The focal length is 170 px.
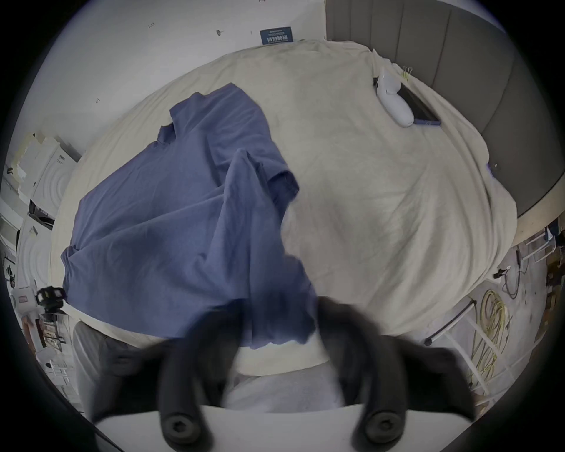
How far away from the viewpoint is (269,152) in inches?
7.32

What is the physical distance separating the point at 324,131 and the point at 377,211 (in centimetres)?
12.4

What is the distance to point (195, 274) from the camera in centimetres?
18.5

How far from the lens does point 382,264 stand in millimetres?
132

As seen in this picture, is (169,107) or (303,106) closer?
(303,106)

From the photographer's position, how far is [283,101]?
0.23m

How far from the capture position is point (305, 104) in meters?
0.22

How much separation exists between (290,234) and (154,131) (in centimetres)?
40.7

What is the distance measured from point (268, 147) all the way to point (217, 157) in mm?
87

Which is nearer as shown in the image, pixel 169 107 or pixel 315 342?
pixel 315 342

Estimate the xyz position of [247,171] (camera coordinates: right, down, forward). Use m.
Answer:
(-0.044, -0.070, 0.201)

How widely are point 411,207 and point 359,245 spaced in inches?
2.98

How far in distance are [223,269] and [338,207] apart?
13.8 centimetres

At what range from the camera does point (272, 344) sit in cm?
12.7

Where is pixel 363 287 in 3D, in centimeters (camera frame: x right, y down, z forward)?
(7.1, 5.3, 12.9)

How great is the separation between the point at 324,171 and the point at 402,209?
9.3cm

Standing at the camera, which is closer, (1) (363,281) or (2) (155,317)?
(1) (363,281)

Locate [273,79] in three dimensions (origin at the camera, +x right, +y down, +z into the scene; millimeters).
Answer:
(-19, -311, 265)

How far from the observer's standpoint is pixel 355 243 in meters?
0.14

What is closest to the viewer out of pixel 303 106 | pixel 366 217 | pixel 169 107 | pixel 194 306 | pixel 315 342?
pixel 315 342

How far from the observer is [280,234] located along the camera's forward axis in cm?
17.6

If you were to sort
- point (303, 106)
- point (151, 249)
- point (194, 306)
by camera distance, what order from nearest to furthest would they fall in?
point (194, 306) → point (151, 249) → point (303, 106)

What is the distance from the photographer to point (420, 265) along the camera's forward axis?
12.3cm
